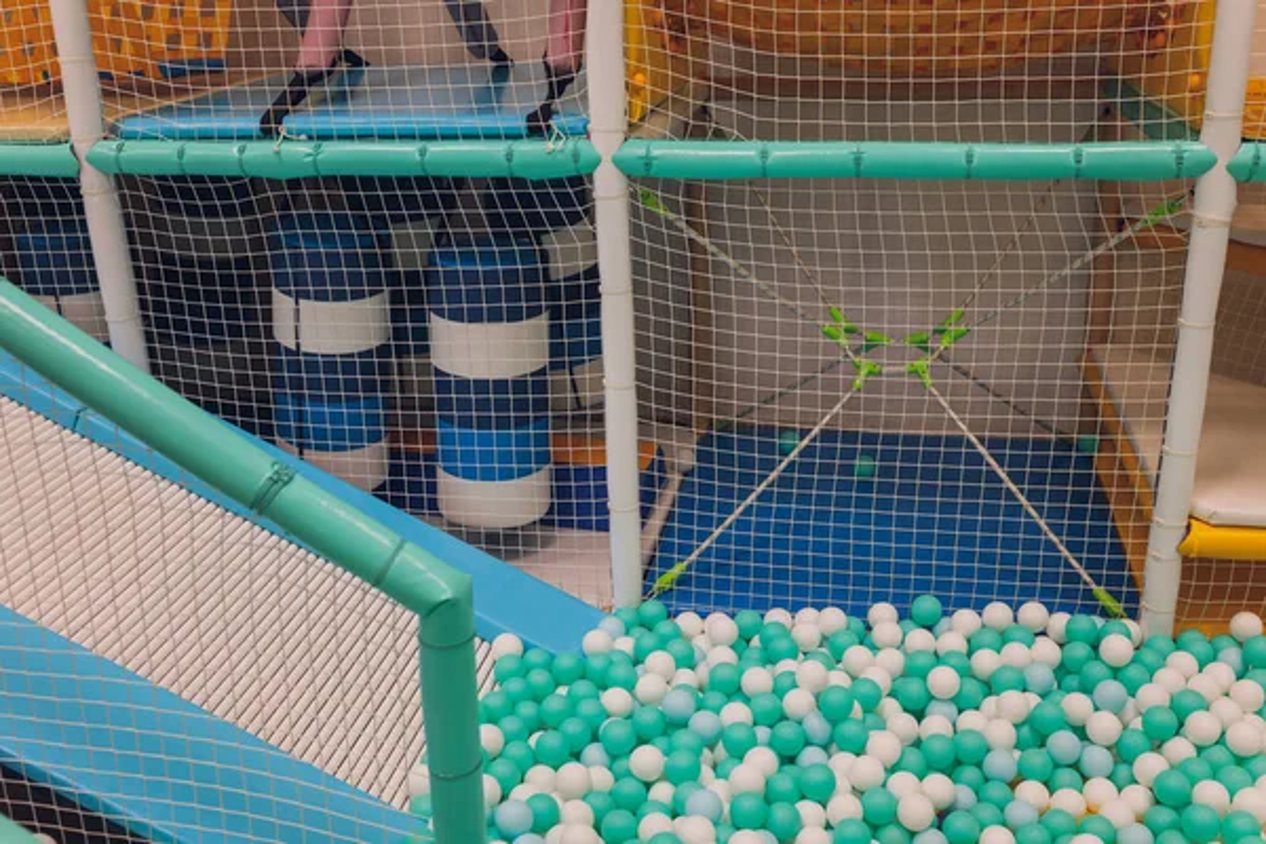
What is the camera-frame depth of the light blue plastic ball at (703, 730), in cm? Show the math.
Edge pixels: (693, 714), (719, 739)
Real span parallel to the image plane ≈ 7.7 cm
Apparent span = √((719 − 693)² + (739 − 714)²) = 36 px
Focal length ≈ 1380 px
Distance = focal length × real span ÷ apparent span = 1380 × 7.7 ÷ 36 = 295.2 cm
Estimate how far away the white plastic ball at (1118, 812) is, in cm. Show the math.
Edge pixels: (1108, 799), (1134, 823)
Real span parallel to the image plane ≈ 6.8 cm
Apparent span = √((1134 − 1108)² + (823 − 799)²) = 35 px
Distance = focal length × real span ÷ apparent span = 1380 × 6.8 ÷ 35 = 268.1 cm
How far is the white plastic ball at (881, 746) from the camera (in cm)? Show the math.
Edge pixels: (886, 730), (886, 767)
Real span parallel to the image plane ≈ 7.6 cm
Apparent span = 767 − 730 = 37 px
Distance = focal length × real span ÷ apparent span = 1380 × 7.6 ÷ 37 = 283.5 cm
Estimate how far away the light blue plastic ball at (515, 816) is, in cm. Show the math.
Edge pixels: (512, 797), (512, 840)
Real span parallel to the image plane ≈ 8.2 cm
Apparent span = 840 − 797 = 43 px
Distance = focal length × real span ÷ apparent span = 1380 × 8.2 ÷ 43 = 263.2 cm
